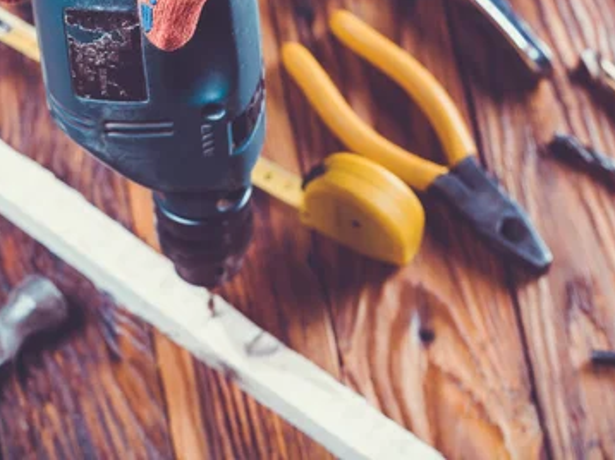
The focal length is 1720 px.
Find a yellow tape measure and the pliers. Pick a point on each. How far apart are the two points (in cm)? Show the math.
Yellow tape measure: pixel (316, 198), depth ≈ 80.0 cm
Pliers: pixel (409, 165), depth ≈ 81.4 cm
Offset across the image ≈ 4.6 cm
Depth offset = 81.4 - 80.0 = 1.4 cm
Distance = √(offset across the image² + depth offset²) = √(4.6² + 1.4²) = 4.8 cm
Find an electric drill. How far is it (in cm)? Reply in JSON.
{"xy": [107, 40], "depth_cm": 65.5}
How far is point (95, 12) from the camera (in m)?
0.653
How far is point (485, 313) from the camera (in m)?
0.807
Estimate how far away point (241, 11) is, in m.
0.659
